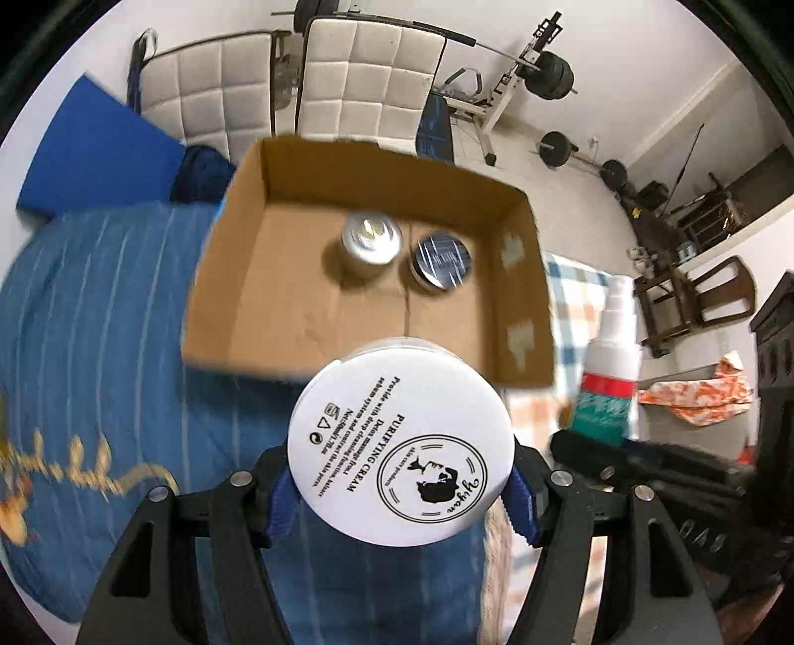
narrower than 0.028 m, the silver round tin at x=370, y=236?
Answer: no
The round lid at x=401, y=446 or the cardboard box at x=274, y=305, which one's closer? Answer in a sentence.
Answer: The round lid is closest.
